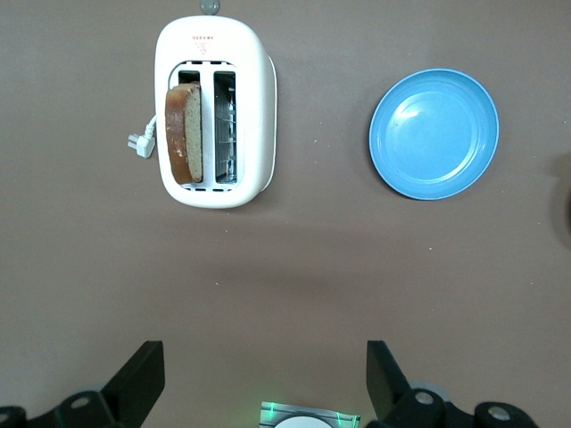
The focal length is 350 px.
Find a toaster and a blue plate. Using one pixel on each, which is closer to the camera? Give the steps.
Toaster: pixel (211, 55), depth ≈ 38.5 cm
Blue plate: pixel (434, 125), depth ≈ 54.0 cm
Depths: 38.5 < 54.0
Answer: toaster
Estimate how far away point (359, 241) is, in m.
0.592
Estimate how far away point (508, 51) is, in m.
0.517
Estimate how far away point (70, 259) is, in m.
0.621
